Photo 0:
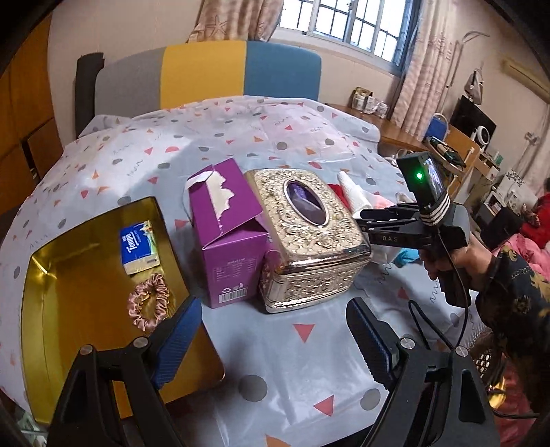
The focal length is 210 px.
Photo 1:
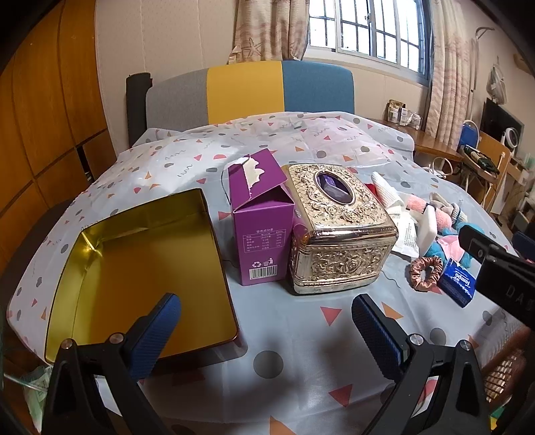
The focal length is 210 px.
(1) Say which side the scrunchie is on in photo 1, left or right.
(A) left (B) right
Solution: B
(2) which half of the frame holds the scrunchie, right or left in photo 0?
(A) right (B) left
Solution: B
